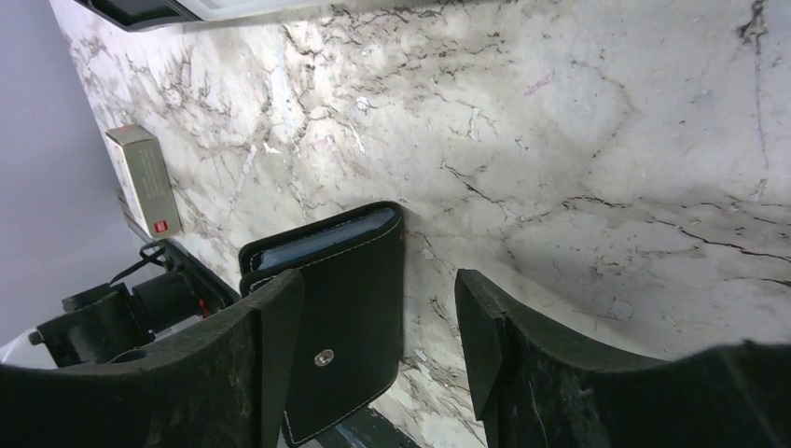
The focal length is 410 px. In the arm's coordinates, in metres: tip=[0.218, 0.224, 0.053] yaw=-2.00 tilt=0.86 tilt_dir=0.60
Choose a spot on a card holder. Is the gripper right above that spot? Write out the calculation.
Card holder: at (344, 251)
Where the gripper would land: (447, 239)
Gap right in the image ≈ -0.023 m
Gap up in the image ≈ 0.000 m
Image right, in the arm's axes = (cos(yaw), sin(yaw)) = (cos(-2.00), sin(-2.00)) = (-0.416, -0.909)
Image up, in the arm's axes = (-sin(yaw), cos(yaw)) = (0.909, -0.416)
Move = gap right × image right + gap up × image up = -0.023 × (-0.416, -0.909) + 0.000 × (0.909, -0.416) = (0.010, 0.021) m
Target = tip + move = (0.218, 0.224) + (0.010, 0.021) = (0.228, 0.245) m
Distance to move = √(0.010² + 0.021²) = 0.023 m
Lined up (within 0.02 m)? 0.023 ≥ 0.02, so no
